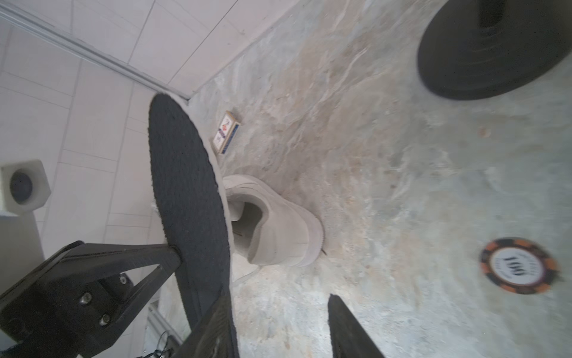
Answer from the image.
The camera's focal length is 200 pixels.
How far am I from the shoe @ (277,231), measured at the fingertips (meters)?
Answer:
Something like 0.131 meters.
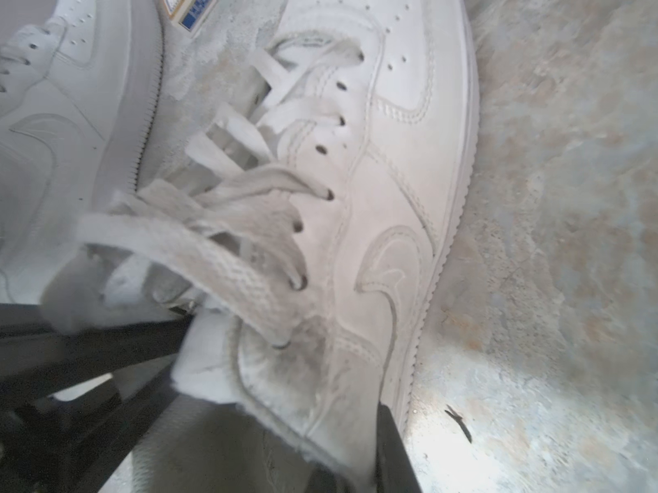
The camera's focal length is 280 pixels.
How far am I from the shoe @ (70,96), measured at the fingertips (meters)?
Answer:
Something like 0.310 meters.
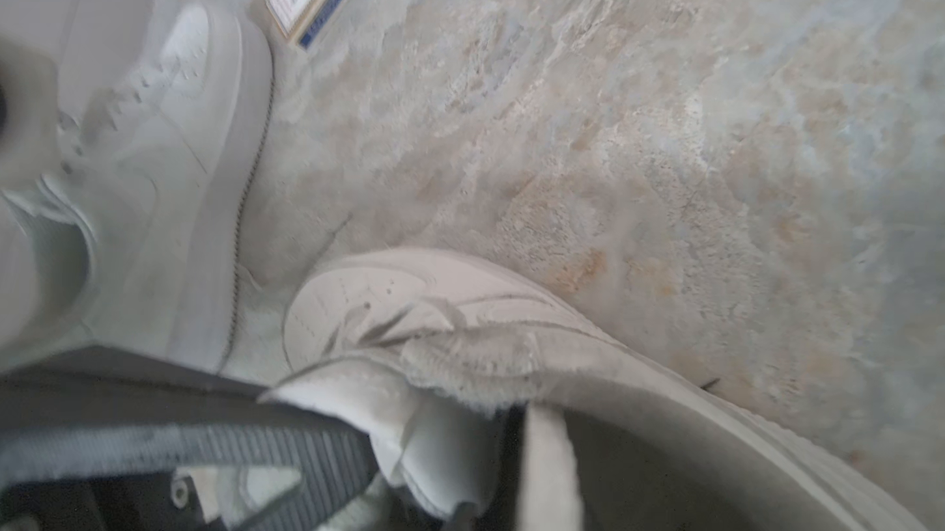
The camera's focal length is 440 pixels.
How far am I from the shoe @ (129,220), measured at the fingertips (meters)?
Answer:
Something like 0.313 meters.
